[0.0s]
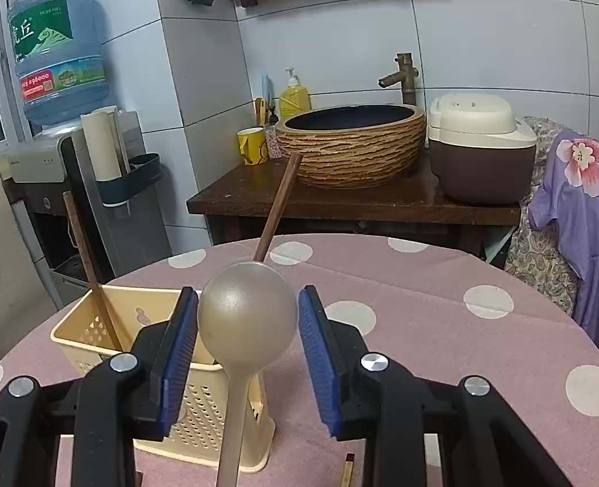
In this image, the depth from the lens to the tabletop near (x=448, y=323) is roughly 15 inches.
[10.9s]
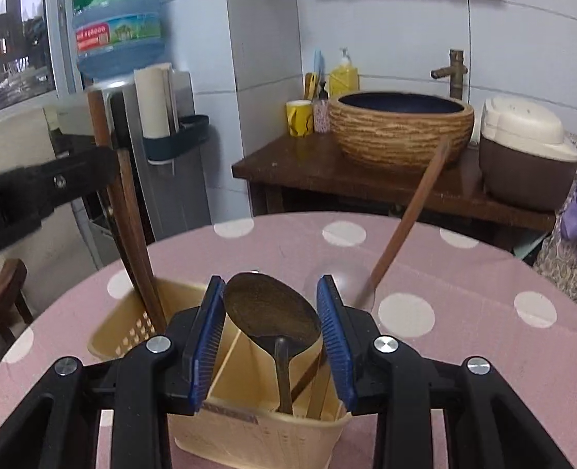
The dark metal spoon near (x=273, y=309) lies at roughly 5 inches from the camera.
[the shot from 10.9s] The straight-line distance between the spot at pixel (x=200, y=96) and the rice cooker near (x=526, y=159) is 32 inches.
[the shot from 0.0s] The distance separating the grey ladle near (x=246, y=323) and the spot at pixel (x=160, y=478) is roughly 10 inches.
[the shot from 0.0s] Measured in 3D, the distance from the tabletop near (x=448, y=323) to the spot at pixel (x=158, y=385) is 15 inches.
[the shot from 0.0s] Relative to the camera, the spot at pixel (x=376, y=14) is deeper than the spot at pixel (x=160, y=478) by 25 inches.
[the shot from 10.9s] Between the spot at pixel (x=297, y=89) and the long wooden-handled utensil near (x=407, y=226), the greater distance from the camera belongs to the spot at pixel (x=297, y=89).
